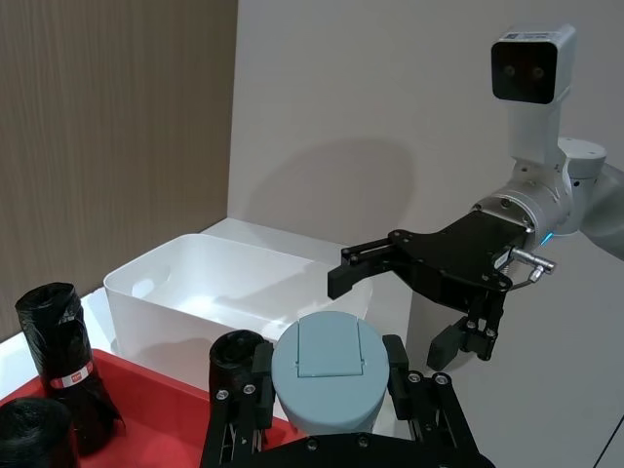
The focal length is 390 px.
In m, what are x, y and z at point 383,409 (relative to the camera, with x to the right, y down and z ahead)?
(0.084, 0.216, 0.457)

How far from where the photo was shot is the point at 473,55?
741 mm

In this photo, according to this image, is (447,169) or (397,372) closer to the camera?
(397,372)

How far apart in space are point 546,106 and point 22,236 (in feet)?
1.89

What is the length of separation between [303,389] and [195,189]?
0.74 meters

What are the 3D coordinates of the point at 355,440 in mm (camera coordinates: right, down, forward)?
(14, 72, 130)

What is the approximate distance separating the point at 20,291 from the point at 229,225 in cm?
49.0

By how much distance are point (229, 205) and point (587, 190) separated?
782mm

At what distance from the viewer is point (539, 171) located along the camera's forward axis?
31.3 centimetres

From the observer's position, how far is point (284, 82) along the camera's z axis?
33.72 inches

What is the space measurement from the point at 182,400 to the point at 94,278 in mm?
348

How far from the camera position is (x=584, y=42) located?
2.255ft

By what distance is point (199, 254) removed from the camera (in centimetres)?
59.7

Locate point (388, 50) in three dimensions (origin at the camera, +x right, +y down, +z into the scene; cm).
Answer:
(15.2, -36.4, 77.8)

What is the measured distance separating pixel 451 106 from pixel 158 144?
576 millimetres

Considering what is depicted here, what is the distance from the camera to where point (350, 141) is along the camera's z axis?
2.795 feet

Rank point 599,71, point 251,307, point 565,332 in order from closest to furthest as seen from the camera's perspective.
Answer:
1. point 251,307
2. point 599,71
3. point 565,332

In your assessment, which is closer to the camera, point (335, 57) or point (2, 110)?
point (2, 110)

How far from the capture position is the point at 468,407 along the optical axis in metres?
0.98

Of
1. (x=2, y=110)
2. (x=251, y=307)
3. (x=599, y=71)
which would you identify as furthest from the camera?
(x=599, y=71)

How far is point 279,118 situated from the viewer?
882 mm

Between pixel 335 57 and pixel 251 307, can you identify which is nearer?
pixel 251 307

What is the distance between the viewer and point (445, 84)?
2.525 ft
